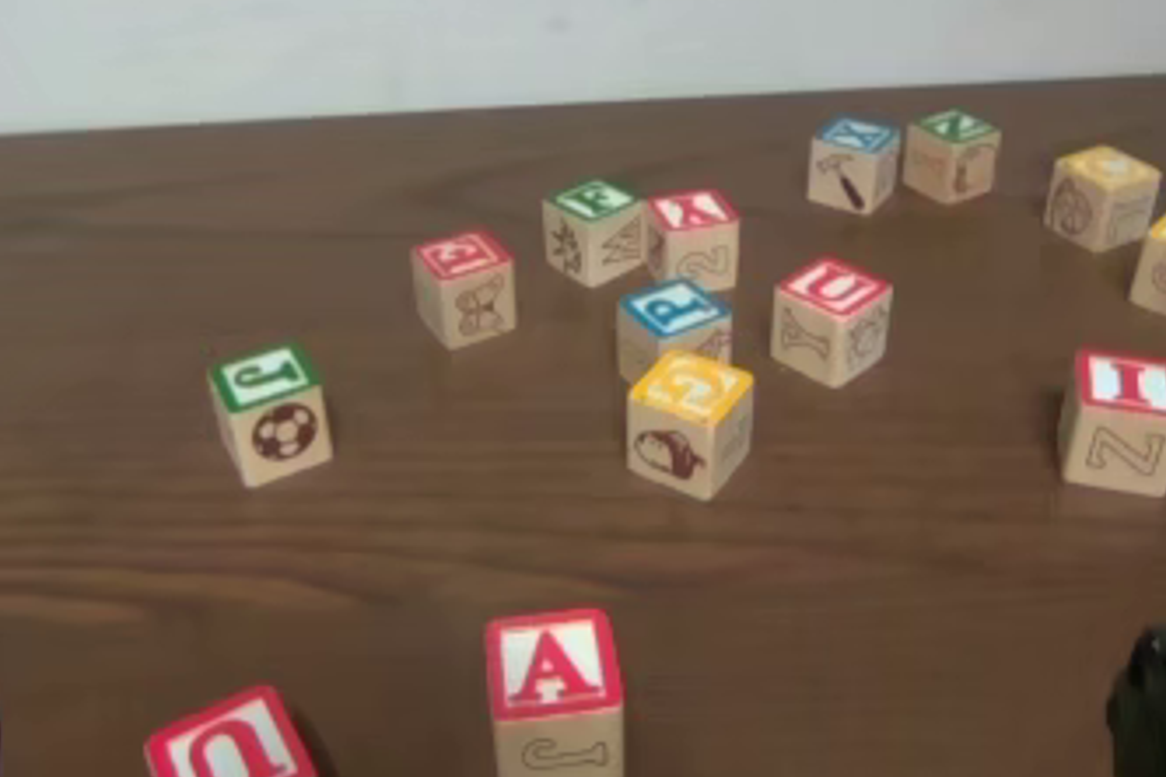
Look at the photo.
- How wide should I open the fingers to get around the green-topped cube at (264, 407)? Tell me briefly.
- I'd say 1.3 in.
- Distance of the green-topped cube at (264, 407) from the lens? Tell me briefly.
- I'd estimate 14.0 in.
